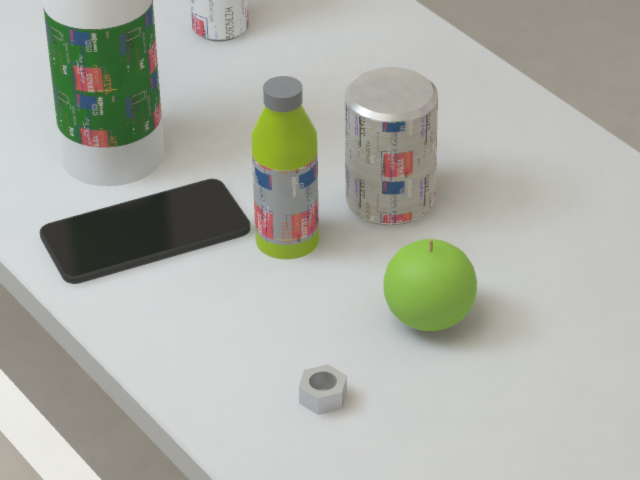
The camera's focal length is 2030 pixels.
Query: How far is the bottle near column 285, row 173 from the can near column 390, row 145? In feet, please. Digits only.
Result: 0.3
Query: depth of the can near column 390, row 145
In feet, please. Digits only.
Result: 5.2
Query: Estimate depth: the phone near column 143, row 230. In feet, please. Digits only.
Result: 5.4
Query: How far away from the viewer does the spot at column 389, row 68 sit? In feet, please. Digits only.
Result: 5.3
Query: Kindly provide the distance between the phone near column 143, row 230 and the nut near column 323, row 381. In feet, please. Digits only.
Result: 0.8
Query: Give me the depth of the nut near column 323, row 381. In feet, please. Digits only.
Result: 4.9
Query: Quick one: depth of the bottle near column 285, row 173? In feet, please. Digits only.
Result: 5.1
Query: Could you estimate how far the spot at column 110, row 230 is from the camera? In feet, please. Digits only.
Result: 5.4
